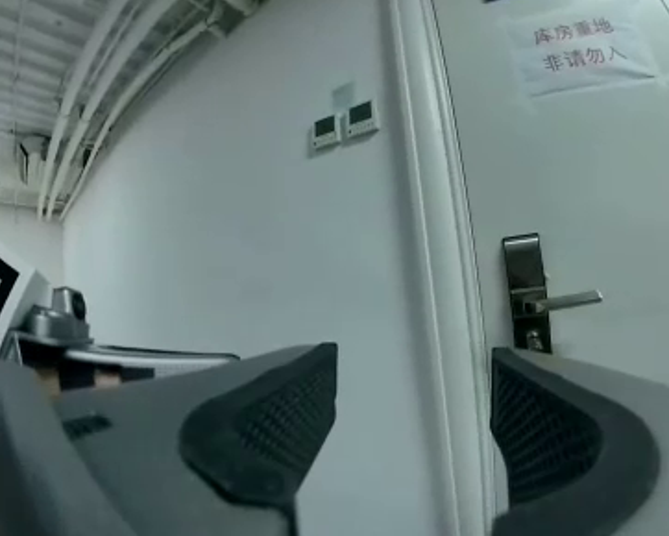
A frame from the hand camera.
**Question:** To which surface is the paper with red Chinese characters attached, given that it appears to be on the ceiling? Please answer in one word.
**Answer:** Door

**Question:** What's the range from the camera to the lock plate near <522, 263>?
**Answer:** Around 0.430 m

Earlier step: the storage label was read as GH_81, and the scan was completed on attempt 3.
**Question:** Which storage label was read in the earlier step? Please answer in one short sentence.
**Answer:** The storage label was read as GH_81.

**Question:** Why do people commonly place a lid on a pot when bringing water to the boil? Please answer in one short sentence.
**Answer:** A lid retains heat, so the water boils sooner.

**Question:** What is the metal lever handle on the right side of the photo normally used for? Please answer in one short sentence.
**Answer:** It is normally used to unlatch and open a door.

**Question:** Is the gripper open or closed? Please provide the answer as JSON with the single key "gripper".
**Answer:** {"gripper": "open"}

